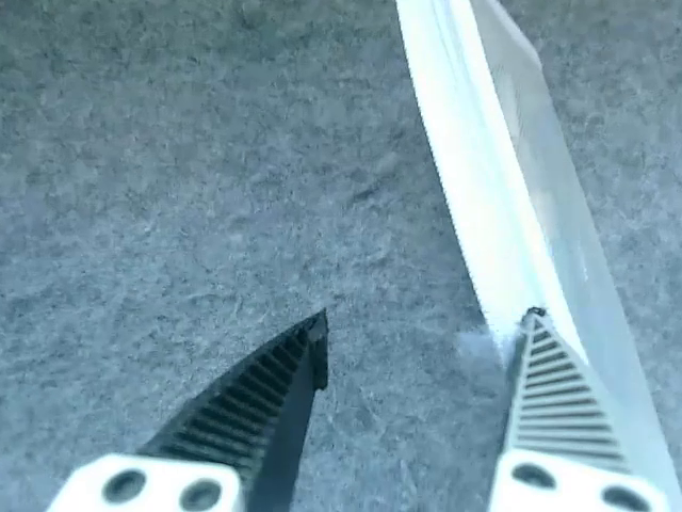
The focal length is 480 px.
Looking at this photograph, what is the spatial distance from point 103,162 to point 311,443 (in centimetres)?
16.3

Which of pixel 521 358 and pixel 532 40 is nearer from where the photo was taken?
pixel 521 358

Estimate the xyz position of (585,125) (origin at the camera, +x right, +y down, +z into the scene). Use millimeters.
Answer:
(131, -69, 260)

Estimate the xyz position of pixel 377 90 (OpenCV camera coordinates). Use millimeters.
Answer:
(19, -84, 250)

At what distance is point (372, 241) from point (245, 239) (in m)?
0.061

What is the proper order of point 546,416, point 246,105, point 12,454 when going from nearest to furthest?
point 546,416 < point 12,454 < point 246,105

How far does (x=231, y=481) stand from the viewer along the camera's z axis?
7.5cm

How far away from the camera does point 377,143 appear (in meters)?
0.242

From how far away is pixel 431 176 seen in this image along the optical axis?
24.2 cm

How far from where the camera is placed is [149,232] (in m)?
0.226

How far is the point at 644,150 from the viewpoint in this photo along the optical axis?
0.260 meters

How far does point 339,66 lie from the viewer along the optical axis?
25.1 cm

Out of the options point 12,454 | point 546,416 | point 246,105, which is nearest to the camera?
point 546,416

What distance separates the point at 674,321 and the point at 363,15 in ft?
0.739

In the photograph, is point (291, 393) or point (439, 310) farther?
point (439, 310)

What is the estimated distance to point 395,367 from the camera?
0.742 feet

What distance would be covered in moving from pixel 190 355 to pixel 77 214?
0.277 ft

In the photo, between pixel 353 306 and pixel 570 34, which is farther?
pixel 570 34

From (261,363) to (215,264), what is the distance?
0.124 m

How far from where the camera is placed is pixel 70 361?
0.693ft

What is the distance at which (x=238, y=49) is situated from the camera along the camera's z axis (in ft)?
0.812

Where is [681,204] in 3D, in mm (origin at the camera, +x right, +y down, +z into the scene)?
(180, -26, 255)
